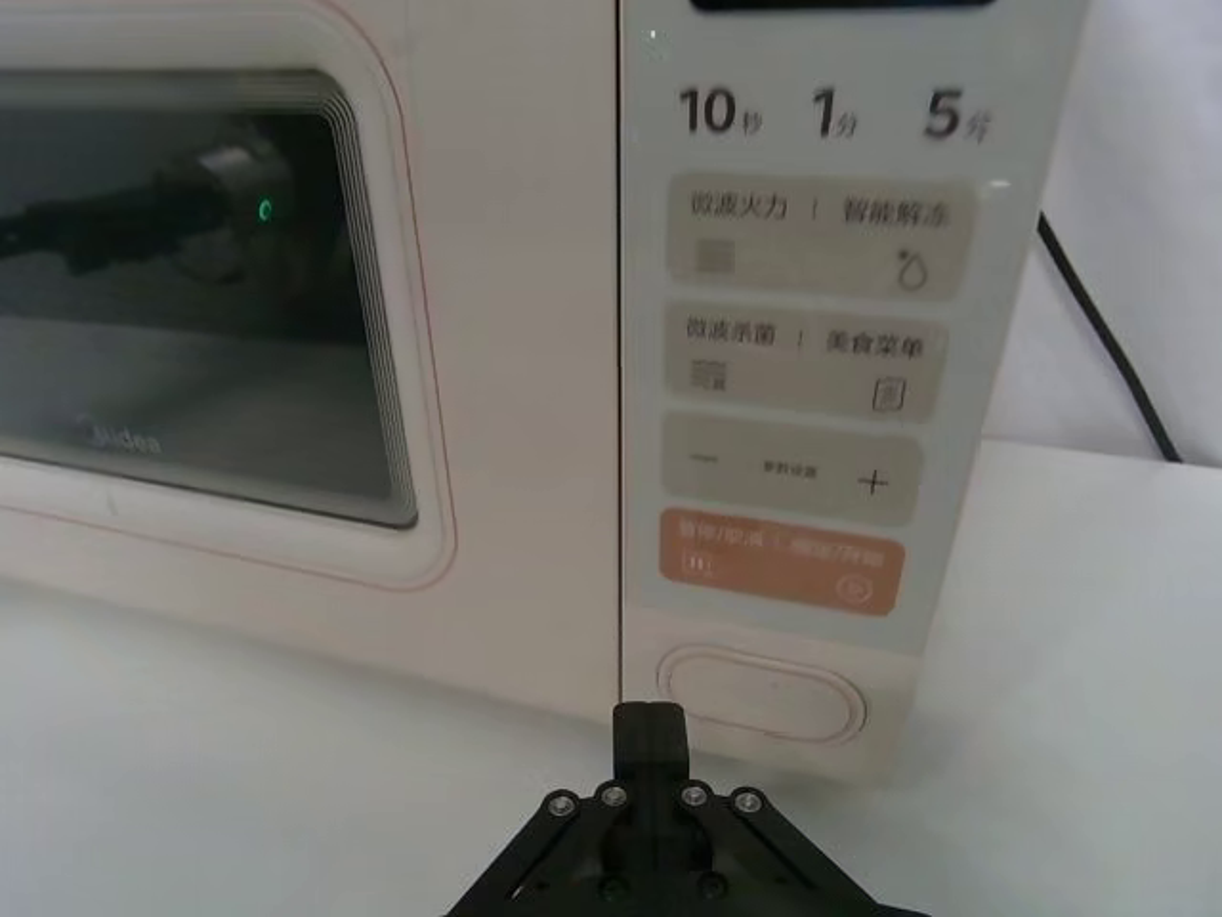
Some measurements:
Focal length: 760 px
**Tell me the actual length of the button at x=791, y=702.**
5.8 centimetres

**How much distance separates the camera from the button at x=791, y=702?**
20.9 centimetres

